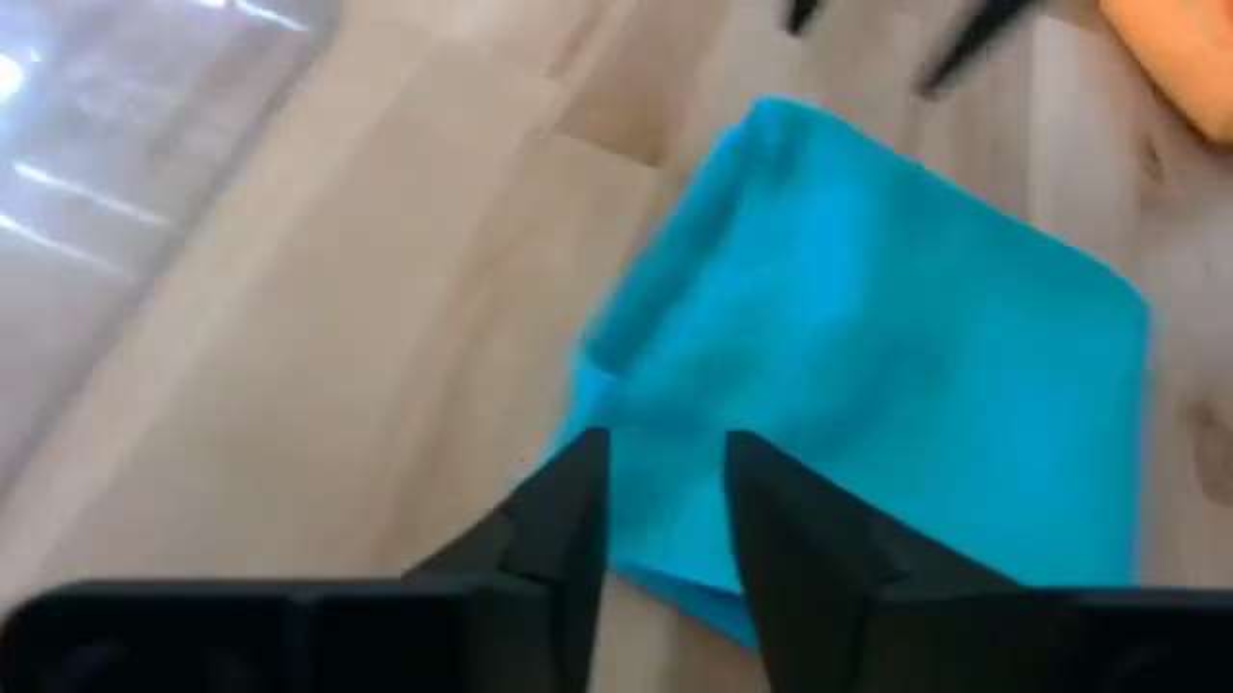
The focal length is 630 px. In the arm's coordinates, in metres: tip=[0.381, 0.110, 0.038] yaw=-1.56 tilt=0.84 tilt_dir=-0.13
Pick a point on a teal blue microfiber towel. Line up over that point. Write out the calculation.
Teal blue microfiber towel: pixel (844, 316)
Where the gripper would land: (635, 519)
Error right in the picture ≈ 0.060 m
Error up in the picture ≈ 0.056 m
Picture right, in the arm's axes = (cos(yaw), sin(yaw)) = (cos(-1.56), sin(-1.56)) = (0.011, -1.000)
Picture up, in the arm's axes = (-sin(yaw), cos(yaw)) = (1.000, 0.011)
Move = error right × picture right + error up × picture up = 0.060 × (0.011, -1.000) + 0.056 × (1.000, 0.011) = (0.057, -0.059) m
New position = tip + move = (0.381, 0.110) + (0.057, -0.059) = (0.438, 0.051) m
Length of the move = √(0.057² + (-0.059)²) = 0.082 m
Lined up to begin with (within 0.02 m)? 0.082 ≥ 0.02, so no
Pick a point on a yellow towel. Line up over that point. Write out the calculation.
Yellow towel: pixel (1176, 31)
Where the gripper would land: (635, 519)
Error right in the picture ≈ 0.231 m
Error up in the picture ≈ 0.207 m
Picture right, in the arm's axes = (cos(yaw), sin(yaw)) = (cos(-1.56), sin(-1.56)) = (0.011, -1.000)
Picture up, in the arm's axes = (-sin(yaw), cos(yaw)) = (1.000, 0.011)
Move = error right × picture right + error up × picture up = 0.231 × (0.011, -1.000) + 0.207 × (1.000, 0.011) = (0.210, -0.229) m
New position = tip + move = (0.381, 0.110) + (0.210, -0.229) = (0.591, -0.119) m
Length of the move = √(0.210² + (-0.229)²) = 0.311 m
Lined up to begin with (within 0.02 m)? 0.311 ≥ 0.02, so no
